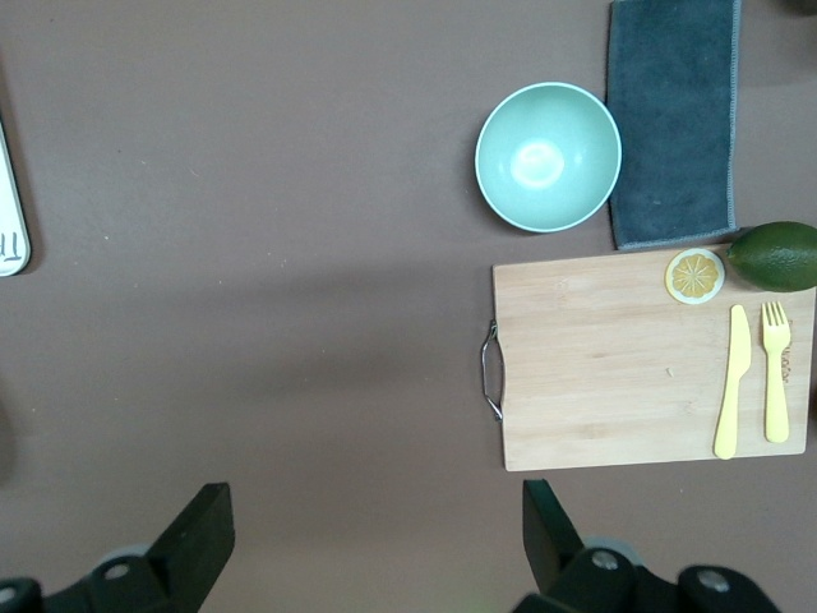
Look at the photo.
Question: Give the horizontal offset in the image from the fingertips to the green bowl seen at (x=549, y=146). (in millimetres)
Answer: right 151 mm

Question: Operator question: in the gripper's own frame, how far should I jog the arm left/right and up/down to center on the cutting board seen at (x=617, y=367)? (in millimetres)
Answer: right 235 mm, down 45 mm

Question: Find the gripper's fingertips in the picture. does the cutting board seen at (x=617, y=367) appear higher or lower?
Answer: higher

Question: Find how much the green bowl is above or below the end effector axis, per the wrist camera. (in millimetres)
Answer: up 182 mm

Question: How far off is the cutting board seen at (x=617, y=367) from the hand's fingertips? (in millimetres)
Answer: 431 mm

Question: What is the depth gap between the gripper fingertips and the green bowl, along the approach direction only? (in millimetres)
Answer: 347 mm

